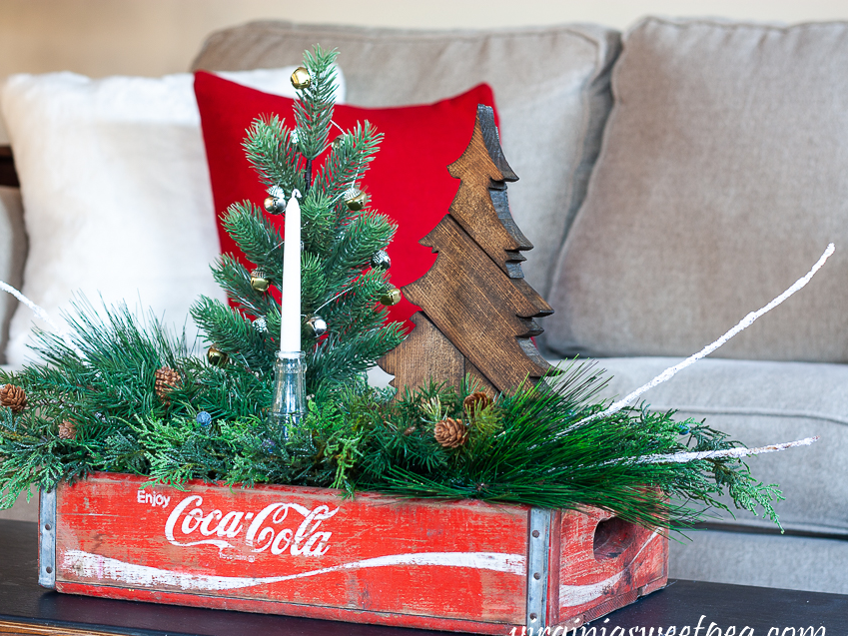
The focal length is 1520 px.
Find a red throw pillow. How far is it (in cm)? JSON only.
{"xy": [387, 177], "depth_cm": 213.4}
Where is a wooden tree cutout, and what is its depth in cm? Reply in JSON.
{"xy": [473, 285], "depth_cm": 132.6}
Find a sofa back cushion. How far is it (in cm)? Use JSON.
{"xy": [450, 67], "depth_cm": 249.2}
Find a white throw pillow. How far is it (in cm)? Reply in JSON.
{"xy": [114, 191], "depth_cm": 224.9}
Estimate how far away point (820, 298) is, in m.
2.102
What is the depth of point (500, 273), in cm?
131.5
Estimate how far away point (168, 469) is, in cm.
129.0
